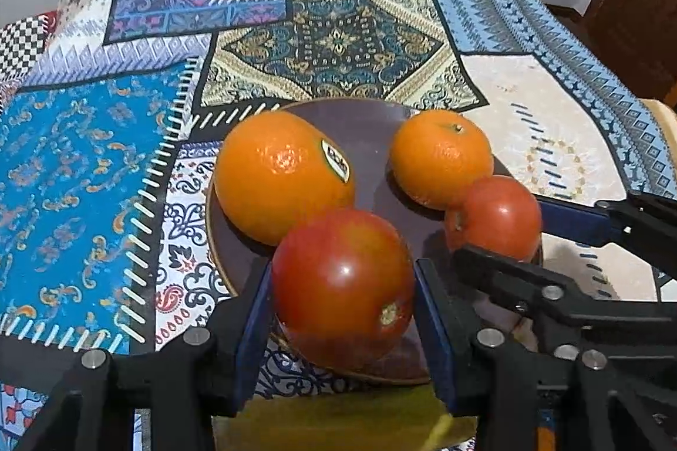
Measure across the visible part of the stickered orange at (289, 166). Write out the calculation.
True size ≈ 5.7 cm
Edge pixels: (219, 204), (333, 143)
Size in pixels = sqrt((333 - 219)^2 + (204 - 143)^2) = 129 px
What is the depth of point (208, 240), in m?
0.161
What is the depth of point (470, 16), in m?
0.371
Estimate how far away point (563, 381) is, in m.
0.062
